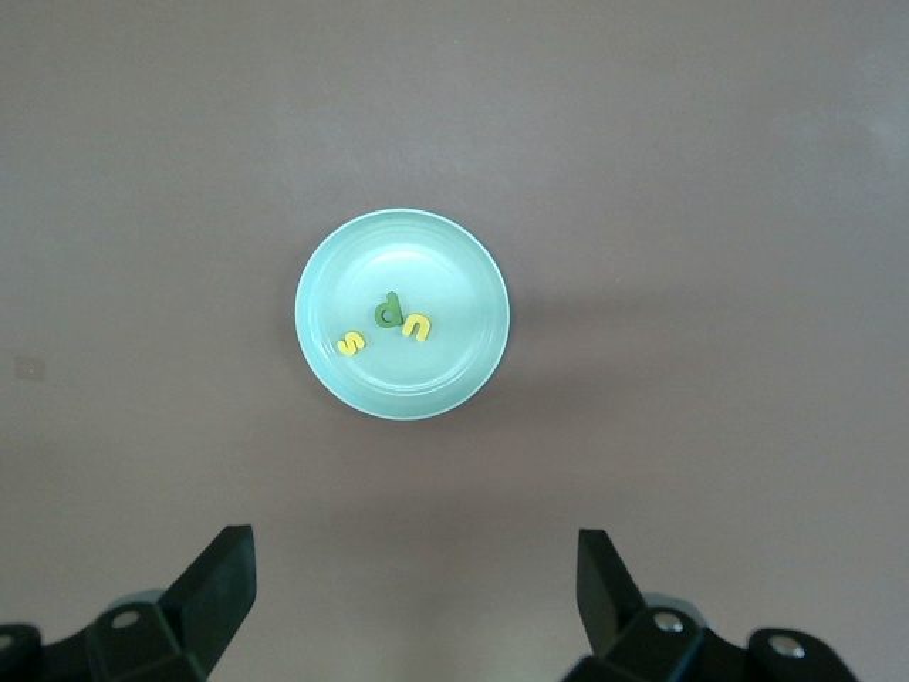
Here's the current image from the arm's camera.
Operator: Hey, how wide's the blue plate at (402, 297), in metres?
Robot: 0.198
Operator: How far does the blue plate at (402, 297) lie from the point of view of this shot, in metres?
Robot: 0.528
